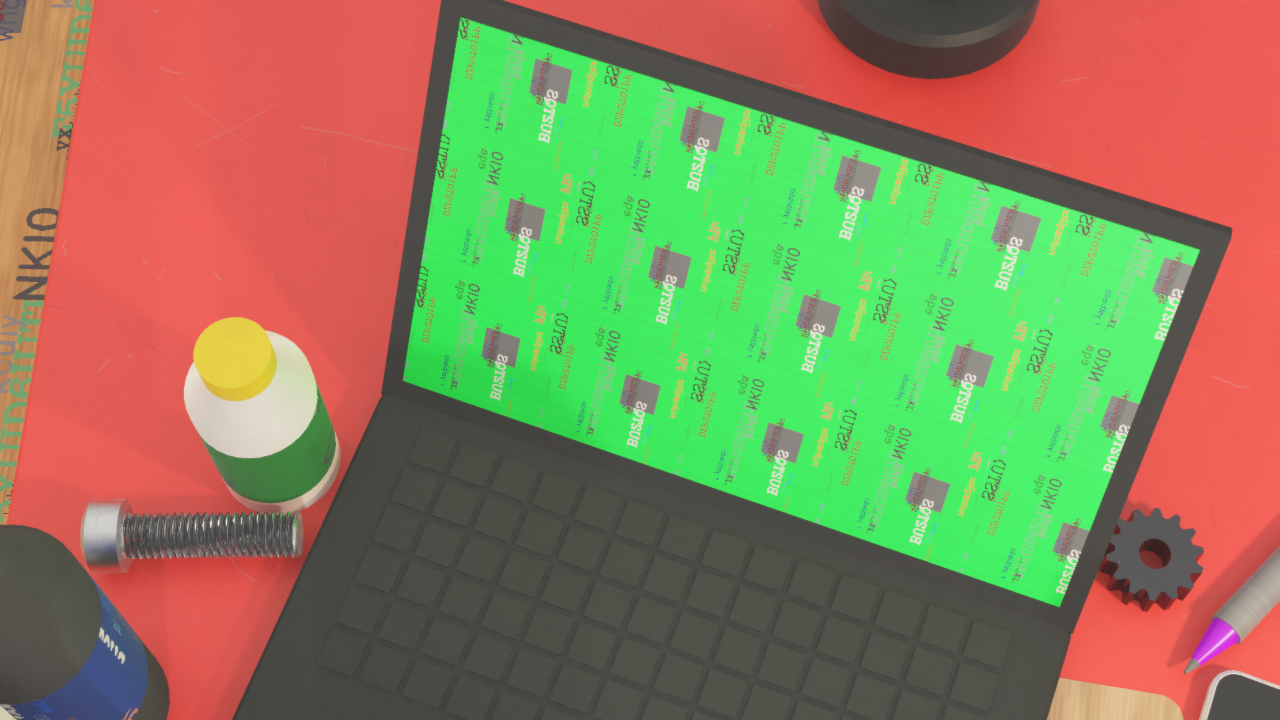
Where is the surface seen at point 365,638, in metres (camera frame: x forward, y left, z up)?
(0.856, 0.113, -0.115)

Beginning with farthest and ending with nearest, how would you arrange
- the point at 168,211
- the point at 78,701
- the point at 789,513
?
the point at 168,211, the point at 789,513, the point at 78,701

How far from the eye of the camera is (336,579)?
86.7 centimetres

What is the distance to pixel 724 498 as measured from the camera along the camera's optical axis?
875 millimetres

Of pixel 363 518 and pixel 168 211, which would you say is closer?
pixel 363 518

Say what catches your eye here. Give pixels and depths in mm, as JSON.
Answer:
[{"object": "gear", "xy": [1159, 543], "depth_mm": 872}, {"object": "bolt", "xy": [181, 535], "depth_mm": 867}]

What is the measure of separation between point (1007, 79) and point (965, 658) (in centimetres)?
28.8

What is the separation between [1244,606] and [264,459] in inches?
15.97

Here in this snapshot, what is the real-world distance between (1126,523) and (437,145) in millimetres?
327

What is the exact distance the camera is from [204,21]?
99.7 cm

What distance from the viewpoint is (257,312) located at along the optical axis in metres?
0.93

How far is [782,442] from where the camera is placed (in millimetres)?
852

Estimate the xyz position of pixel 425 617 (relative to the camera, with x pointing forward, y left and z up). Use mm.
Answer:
(859, 89, -106)

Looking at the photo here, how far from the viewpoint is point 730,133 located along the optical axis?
793 millimetres

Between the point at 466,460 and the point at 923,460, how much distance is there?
195 millimetres

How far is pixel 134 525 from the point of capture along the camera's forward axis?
34.17 inches

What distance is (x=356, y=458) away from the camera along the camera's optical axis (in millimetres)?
889

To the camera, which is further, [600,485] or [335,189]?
[335,189]
